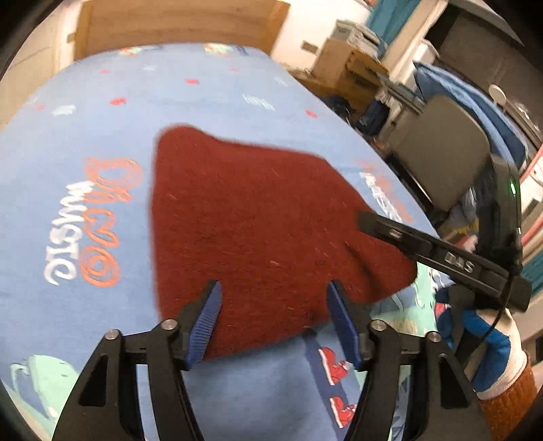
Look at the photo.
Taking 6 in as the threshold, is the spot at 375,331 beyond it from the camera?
nope

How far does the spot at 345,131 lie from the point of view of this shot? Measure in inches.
about 25.5 in

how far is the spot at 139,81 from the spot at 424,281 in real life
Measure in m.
about 0.959 m

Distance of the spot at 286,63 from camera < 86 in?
yep

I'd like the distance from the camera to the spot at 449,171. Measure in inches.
about 23.9 in

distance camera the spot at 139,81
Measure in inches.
about 17.8 in

